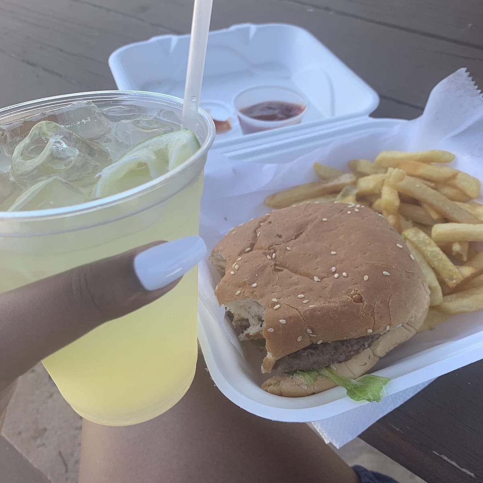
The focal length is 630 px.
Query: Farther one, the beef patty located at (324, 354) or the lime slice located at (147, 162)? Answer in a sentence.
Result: Looking at the beef patty located at (324, 354) and the lime slice located at (147, 162), the one further back is the beef patty.
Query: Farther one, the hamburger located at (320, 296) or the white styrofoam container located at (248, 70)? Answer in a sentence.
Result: Looking at the hamburger located at (320, 296) and the white styrofoam container located at (248, 70), the one further back is the white styrofoam container.
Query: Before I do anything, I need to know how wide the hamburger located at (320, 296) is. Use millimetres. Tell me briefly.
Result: In reality, the hamburger located at (320, 296) is 107 millimetres wide.
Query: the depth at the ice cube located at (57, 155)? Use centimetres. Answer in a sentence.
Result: The ice cube located at (57, 155) has a depth from the camera of 23.4 centimetres.
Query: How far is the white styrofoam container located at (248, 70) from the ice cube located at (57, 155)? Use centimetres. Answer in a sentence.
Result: Measured point to point, the white styrofoam container located at (248, 70) and the ice cube located at (57, 155) are 37.1 centimetres apart.
